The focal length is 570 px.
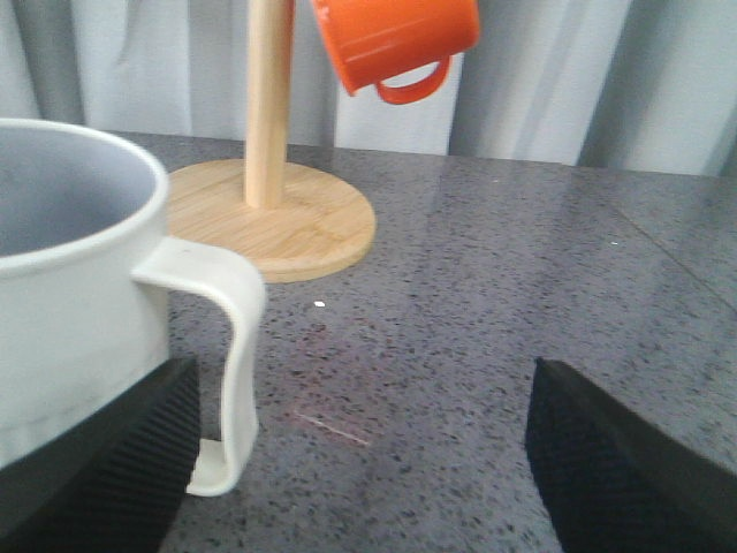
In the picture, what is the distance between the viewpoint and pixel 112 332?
0.424 feet

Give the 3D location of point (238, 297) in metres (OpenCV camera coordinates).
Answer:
(-0.029, 0.008, 0.132)

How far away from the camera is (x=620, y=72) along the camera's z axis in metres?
0.499

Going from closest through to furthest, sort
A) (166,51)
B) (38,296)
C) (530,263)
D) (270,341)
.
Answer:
1. (38,296)
2. (270,341)
3. (530,263)
4. (166,51)

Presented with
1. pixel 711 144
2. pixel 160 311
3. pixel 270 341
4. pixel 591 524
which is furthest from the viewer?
pixel 711 144

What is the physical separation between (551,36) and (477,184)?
12.6cm

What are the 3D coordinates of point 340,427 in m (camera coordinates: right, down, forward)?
(-0.009, 0.060, 0.207)

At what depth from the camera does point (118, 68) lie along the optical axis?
0.397 m

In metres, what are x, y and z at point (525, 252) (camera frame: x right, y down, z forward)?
(0.098, -0.006, 0.346)

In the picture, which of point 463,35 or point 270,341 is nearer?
point 270,341

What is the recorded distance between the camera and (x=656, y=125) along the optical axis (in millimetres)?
509

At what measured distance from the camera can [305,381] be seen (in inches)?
8.85

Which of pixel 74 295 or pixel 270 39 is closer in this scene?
pixel 74 295

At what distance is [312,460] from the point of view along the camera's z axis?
0.194 metres

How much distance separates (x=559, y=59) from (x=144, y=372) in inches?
16.13

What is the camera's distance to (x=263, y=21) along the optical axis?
27.2cm

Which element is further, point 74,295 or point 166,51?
point 166,51

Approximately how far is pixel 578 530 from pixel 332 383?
0.459 feet

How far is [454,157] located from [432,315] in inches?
9.12

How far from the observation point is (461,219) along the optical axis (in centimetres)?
37.4

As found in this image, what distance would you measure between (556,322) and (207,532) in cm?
19.2

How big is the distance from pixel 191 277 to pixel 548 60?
39.9 cm

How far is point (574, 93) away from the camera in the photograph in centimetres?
46.7
